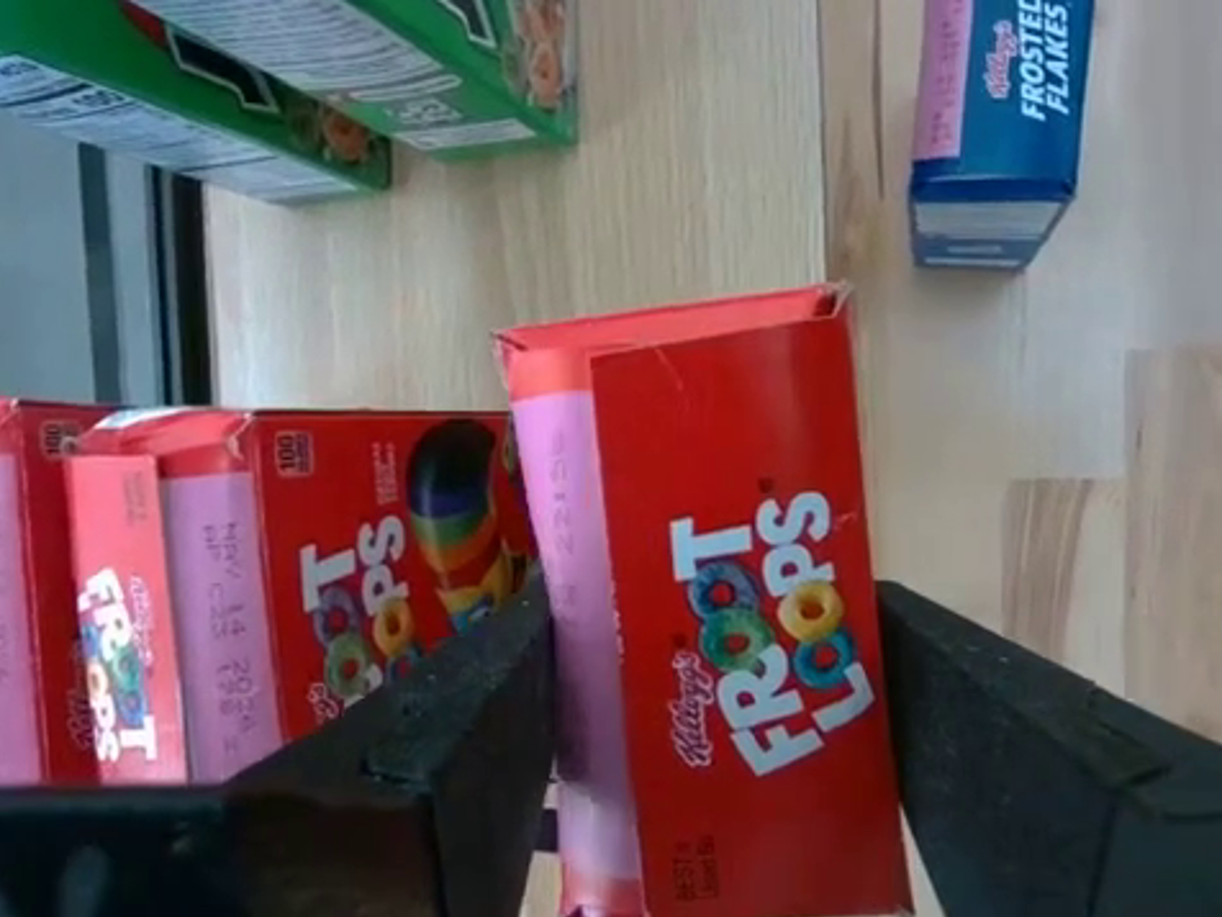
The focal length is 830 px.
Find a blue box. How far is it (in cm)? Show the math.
Location: (1005, 47)
Opposite edges: (917, 125), (1078, 139)
Size in pixels = √((1078 - 917)² + (139 - 125)²) = 162 px
Physical size ≈ 4.0 cm
Depth = focal length × physical size / size in pixels = 830 × 4.0 / 162 = 20.5 cm
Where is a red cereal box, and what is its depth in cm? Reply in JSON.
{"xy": [686, 414], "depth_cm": 9.0}
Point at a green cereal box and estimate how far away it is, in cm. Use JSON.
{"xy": [80, 65], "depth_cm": 15.7}
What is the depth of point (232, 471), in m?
0.12
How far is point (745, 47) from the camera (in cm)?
20.9
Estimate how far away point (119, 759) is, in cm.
12.3
